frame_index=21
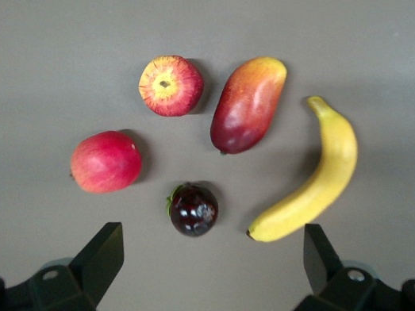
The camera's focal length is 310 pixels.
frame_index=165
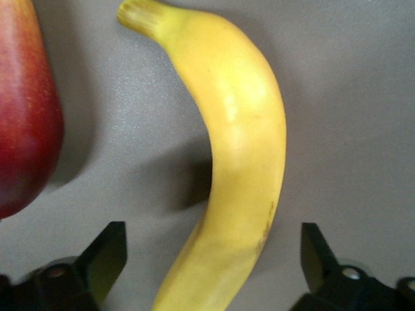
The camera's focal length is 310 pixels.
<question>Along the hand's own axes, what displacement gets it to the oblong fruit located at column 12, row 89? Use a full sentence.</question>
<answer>I can touch the oblong fruit located at column 12, row 89 with my fingertips by moving 8.1 cm left, 8.0 cm up and 3.2 cm back.</answer>
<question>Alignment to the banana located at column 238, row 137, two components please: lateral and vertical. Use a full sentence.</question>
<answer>Pointing the fingers straight at the banana located at column 238, row 137 calls for a shift of 1.3 cm right and 5.9 cm up.</answer>
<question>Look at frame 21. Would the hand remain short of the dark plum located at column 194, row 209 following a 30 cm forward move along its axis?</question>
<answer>No.</answer>
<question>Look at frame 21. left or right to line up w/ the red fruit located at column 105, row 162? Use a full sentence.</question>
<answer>To center on the red fruit located at column 105, row 162, the arm must translate left.</answer>
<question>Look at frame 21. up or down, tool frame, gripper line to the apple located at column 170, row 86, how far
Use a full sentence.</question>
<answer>In the gripper frame, the vertical correction needed to align with the apple located at column 170, row 86 is 8.8 cm up.</answer>
